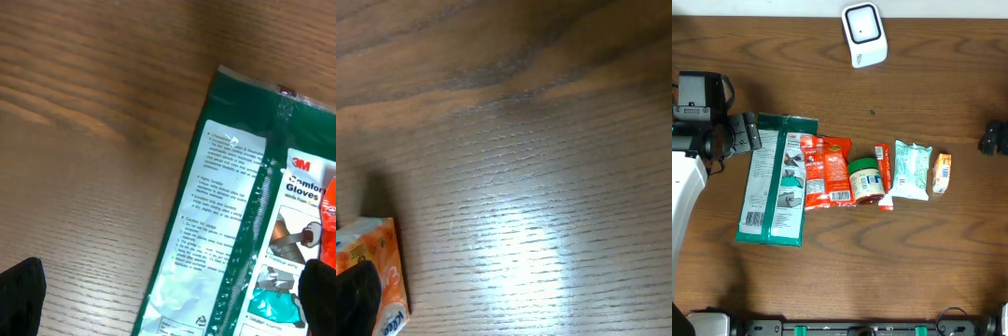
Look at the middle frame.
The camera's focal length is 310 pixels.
fingertip plane to the orange box near (359, 251) = 4.8 centimetres
sideways move to the orange box near (359, 251) = 8.3 centimetres left
